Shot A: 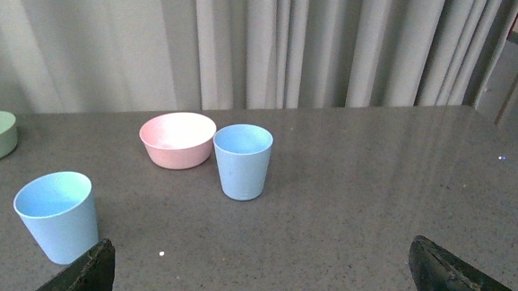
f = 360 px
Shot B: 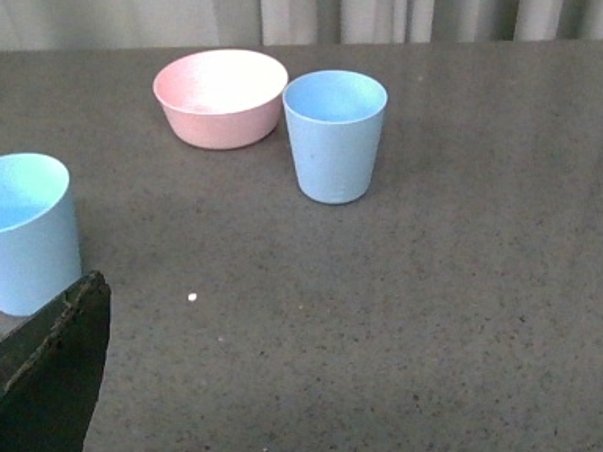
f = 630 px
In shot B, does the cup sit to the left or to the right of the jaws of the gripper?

left

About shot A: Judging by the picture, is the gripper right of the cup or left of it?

right

